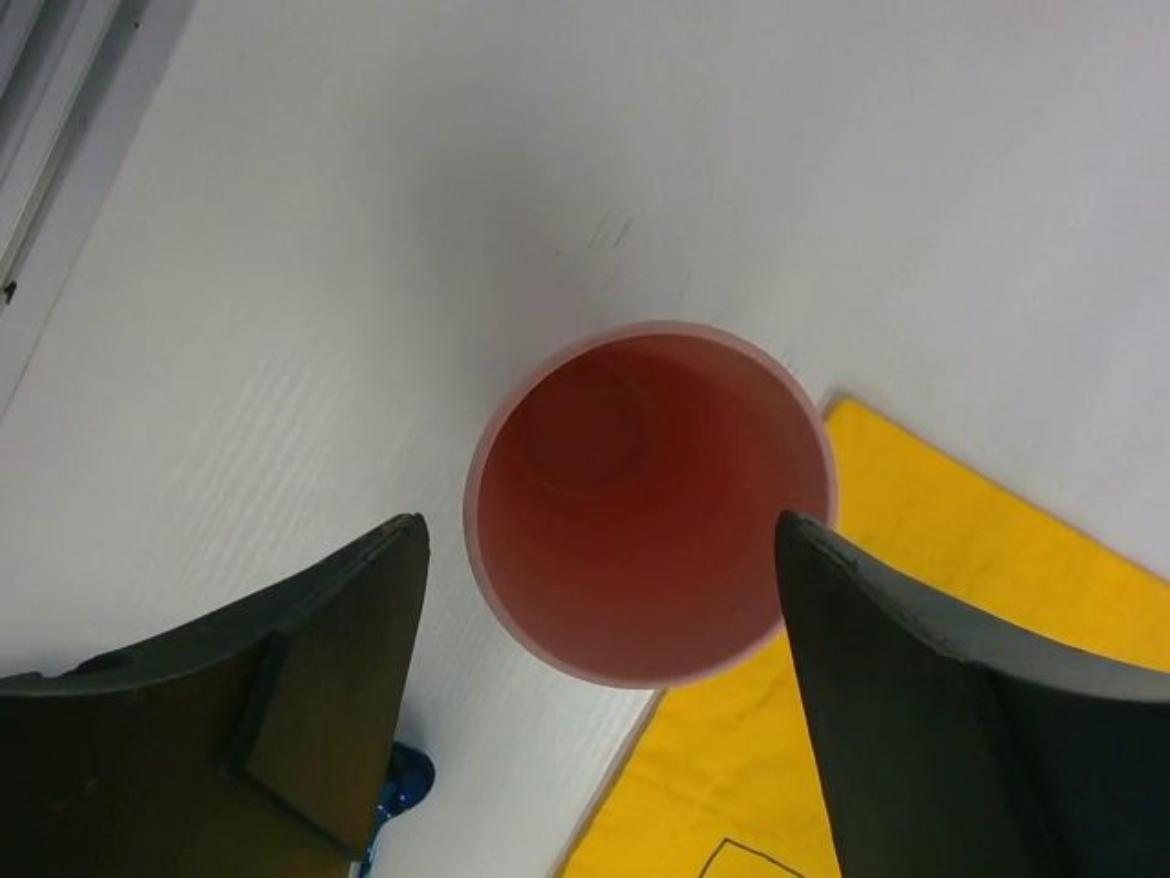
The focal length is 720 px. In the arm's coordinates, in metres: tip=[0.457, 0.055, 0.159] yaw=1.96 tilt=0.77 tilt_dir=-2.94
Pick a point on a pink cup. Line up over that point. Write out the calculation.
Pink cup: pixel (635, 474)
Spot straight below the gripper: (541, 446)
Gap right in the picture ≈ 0.039 m
Gap up in the picture ≈ -0.011 m
Picture right, in the arm's axes = (cos(yaw), sin(yaw)) = (cos(1.96), sin(1.96)) = (-0.379, 0.925)
Picture up, in the arm's axes = (-sin(yaw), cos(yaw)) = (-0.925, -0.379)
Move = gap right × picture right + gap up × picture up = 0.039 × (-0.379, 0.925) + (-0.011) × (-0.925, -0.379) = (-0.005, 0.040) m
Goal = tip + move = (0.457, 0.055) + (-0.005, 0.040) = (0.452, 0.095) m
Length of the move = √((-0.005)² + 0.040²) = 0.040 m
Lined up before moving (within 0.02 m)? 0.040 ≥ 0.02, so no
